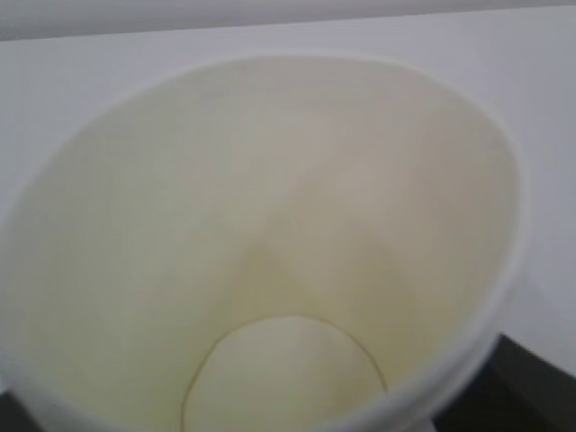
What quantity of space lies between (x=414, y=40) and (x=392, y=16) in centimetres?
8.4

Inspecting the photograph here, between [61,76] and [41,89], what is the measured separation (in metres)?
0.018

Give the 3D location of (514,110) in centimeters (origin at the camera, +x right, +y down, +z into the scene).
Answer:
(12.2, -4.9, 24.0)

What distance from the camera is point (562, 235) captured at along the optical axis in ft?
0.562

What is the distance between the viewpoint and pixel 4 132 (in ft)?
0.773

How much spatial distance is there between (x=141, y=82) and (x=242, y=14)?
13.6 cm

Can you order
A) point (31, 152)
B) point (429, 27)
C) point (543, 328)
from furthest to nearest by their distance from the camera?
point (429, 27), point (31, 152), point (543, 328)

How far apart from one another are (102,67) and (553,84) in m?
0.281

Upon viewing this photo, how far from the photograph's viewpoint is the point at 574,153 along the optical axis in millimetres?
210

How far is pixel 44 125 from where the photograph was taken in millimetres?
240

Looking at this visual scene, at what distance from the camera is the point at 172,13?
36.5 cm

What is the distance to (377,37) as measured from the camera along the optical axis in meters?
0.325

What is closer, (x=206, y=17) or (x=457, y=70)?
(x=457, y=70)

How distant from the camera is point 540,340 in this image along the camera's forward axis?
139 mm

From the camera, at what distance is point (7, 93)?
0.270m

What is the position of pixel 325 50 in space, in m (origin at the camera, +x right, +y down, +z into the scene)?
(0.026, -0.104, 0.307)

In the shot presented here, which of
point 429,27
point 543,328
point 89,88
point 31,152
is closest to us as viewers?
point 543,328

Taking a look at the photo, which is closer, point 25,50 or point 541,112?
point 541,112

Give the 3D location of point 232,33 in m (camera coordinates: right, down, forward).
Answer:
(-0.042, -0.127, 0.337)

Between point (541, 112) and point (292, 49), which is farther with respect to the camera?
point (292, 49)

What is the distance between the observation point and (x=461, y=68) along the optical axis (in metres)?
0.281

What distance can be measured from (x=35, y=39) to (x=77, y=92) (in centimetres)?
14.6

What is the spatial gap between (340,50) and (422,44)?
5.9cm
